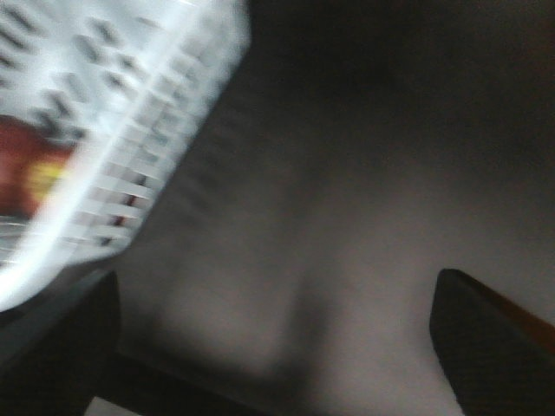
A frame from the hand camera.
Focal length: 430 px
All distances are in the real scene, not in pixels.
how far is it the spot at pixel (221, 340) to the spot at pixel (406, 53)
Answer: 28.3 centimetres
distance from camera to the spot at pixel (360, 76)?
Answer: 36.7 centimetres
Please tell me the depth of the spot at pixel (351, 113) as seen from the camera.
Answer: 36.2 centimetres
